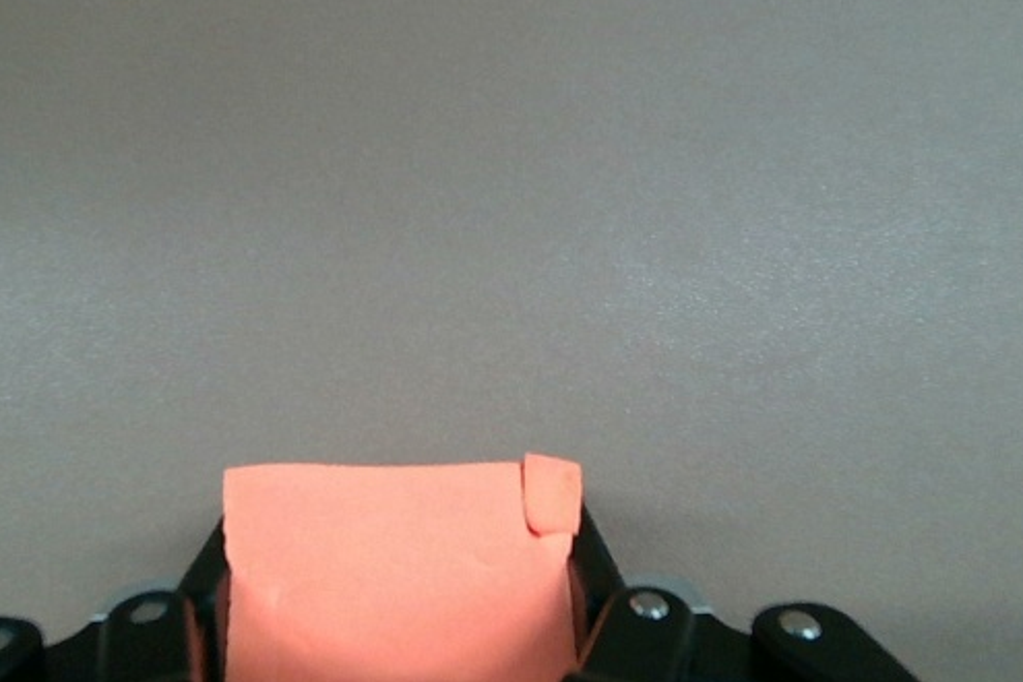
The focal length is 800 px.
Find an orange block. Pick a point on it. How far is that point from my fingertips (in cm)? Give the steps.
Where the fingertips would meet: at (411, 525), depth ≈ 16.4 cm
Orange block: at (401, 592), depth ≈ 12.6 cm
Forward = object depth − fingertip depth = 12.6 − 16.4 = -3.8 cm
Right of the fingertips ≈ 0.1 cm
Down from the fingertips ≈ -0.3 cm
Total distance = √(forward² + right² + down²) = √((-3.8)² + 0.1² + (-0.3)²) = 3.8 cm
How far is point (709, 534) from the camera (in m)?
0.197
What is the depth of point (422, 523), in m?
0.130
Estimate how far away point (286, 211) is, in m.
0.217
